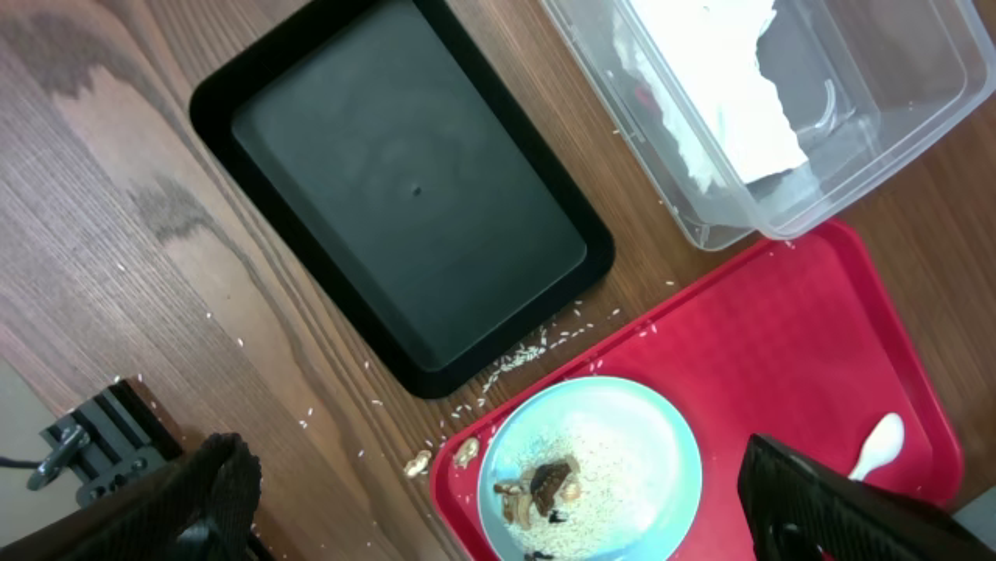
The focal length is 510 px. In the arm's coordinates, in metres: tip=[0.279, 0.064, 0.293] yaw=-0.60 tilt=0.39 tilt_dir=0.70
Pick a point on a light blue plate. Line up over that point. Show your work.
Light blue plate: at (631, 410)
Where the gripper would land: (455, 292)
Offset right in the image ≈ 0.145 m
Offset up in the image ≈ -0.099 m
Image right, in the arm's axes = (cos(yaw), sin(yaw)) = (cos(-0.60), sin(-0.60)) = (0.825, -0.565)
Image up, in the arm's axes = (-sin(yaw), cos(yaw)) = (0.565, 0.825)
Move = offset right × image right + offset up × image up = 0.145 × (0.825, -0.565) + (-0.099) × (0.565, 0.825) = (0.064, -0.164) m
Goal = tip + move = (0.279, 0.064) + (0.064, -0.164) = (0.343, -0.100) m
Length of the move = √(0.064² + (-0.164)²) = 0.176 m
Lined up to begin with (within 0.02 m)? 0.176 ≥ 0.02, so no
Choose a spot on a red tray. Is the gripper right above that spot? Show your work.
Red tray: at (775, 356)
Where the gripper would land: (455, 292)
Offset right in the image ≈ 0.274 m
Offset up in the image ≈ -0.056 m
Image right, in the arm's axes = (cos(yaw), sin(yaw)) = (cos(-0.60), sin(-0.60)) = (0.825, -0.565)
Image up, in the arm's axes = (-sin(yaw), cos(yaw)) = (0.565, 0.825)
Move = offset right × image right + offset up × image up = 0.274 × (0.825, -0.565) + (-0.056) × (0.565, 0.825) = (0.194, -0.201) m
Goal = tip + move = (0.279, 0.064) + (0.194, -0.201) = (0.473, -0.137) m
Length of the move = √(0.194² + (-0.201)²) = 0.279 m
Lined up (within 0.02 m)? 0.279 ≥ 0.02, so no
